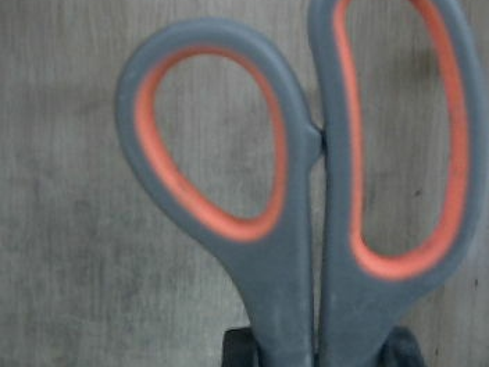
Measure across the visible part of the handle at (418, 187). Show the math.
Physical size ≈ 3.6 cm
Edges: (328, 190), (484, 186)
Apparent size = √((484 - 328)² + (190 - 186)²) = 156 px
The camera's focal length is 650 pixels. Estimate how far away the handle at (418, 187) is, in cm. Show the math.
Distance from the camera = focal length × physical size / apparent size = 650 × 3.6 / 156 = 15.0 cm
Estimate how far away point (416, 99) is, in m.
0.195
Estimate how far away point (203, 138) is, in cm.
19.3
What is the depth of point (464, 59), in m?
0.145
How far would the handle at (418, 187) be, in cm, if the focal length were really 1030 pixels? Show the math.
Distance from the camera = focal length × physical size / apparent size = 1030 × 3.6 / 156 = 23.8 cm
